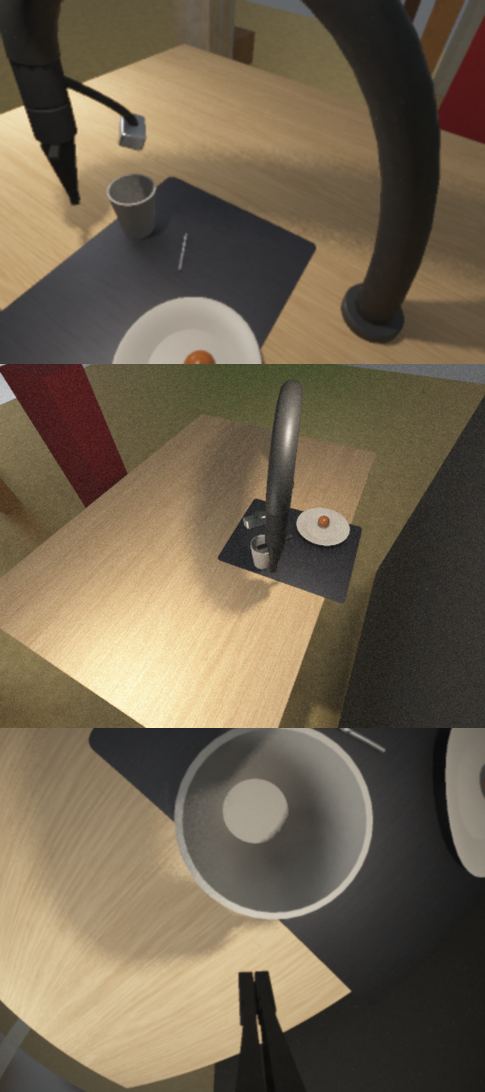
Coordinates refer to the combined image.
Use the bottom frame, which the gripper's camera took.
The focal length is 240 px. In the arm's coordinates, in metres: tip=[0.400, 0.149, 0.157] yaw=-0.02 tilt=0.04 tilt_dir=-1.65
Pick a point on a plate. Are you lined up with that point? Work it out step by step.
Plate: at (469, 793)
Where the gripper would land: (246, 918)
Gap right in the picture: about 0.246 m
Gap up in the picture: about 0.131 m
Picture right, in the arm's axes = (cos(yaw), sin(yaw)) = (cos(-0.02), sin(-0.02)) = (1.000, -0.020)
Picture up, in the arm's axes = (-sin(yaw), cos(yaw)) = (0.020, 1.000)
Move = gap right * picture right + gap up * picture up = 0.246 * (1.000, -0.020) + 0.131 * (0.020, 1.000) = (0.249, 0.126) m
New position = tip + move = (0.400, 0.149) + (0.249, 0.126) = (0.649, 0.275) m
Length of the move = sqrt(0.249^2 + 0.126^2) = 0.279 m
Lined up (within 0.02 m)? 0.279 >= 0.02, so no
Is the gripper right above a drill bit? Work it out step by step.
Drill bit: at (345, 730)
Where the gripper would land: (246, 918)
Gap right in the picture: about 0.081 m
Gap up in the picture: about 0.159 m
Picture right, in the arm's axes = (cos(yaw), sin(yaw)) = (cos(-0.02), sin(-0.02)) = (1.000, -0.020)
Picture up, in the arm's axes = (-sin(yaw), cos(yaw)) = (0.020, 1.000)
Move = gap right * picture right + gap up * picture up = 0.081 * (1.000, -0.020) + 0.159 * (0.020, 1.000) = (0.084, 0.157) m
New position = tip + move = (0.400, 0.149) + (0.084, 0.157) = (0.484, 0.306) m
Length of the move = sqrt(0.084^2 + 0.157^2) = 0.178 m
Lined up (within 0.02 m)? 0.178 >= 0.02, so no
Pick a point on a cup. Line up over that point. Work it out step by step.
Cup: at (273, 820)
Where the gripper would land: (246, 918)
Gap right in the picture: about 0.021 m
Gap up in the picture: about 0.082 m
Picture right, in the arm's axes = (cos(yaw), sin(yaw)) = (cos(-0.02), sin(-0.02)) = (1.000, -0.020)
Picture up, in the arm's axes = (-sin(yaw), cos(yaw)) = (0.020, 1.000)
Move = gap right * picture right + gap up * picture up = 0.021 * (1.000, -0.020) + 0.082 * (0.020, 1.000) = (0.023, 0.082) m
New position = tip + move = (0.400, 0.149) + (0.023, 0.082) = (0.423, 0.231) m
Length of the move = sqrt(0.023^2 + 0.082^2) = 0.085 m
Lined up to begin with (within 0.02 m)? 0.085 >= 0.02, so no
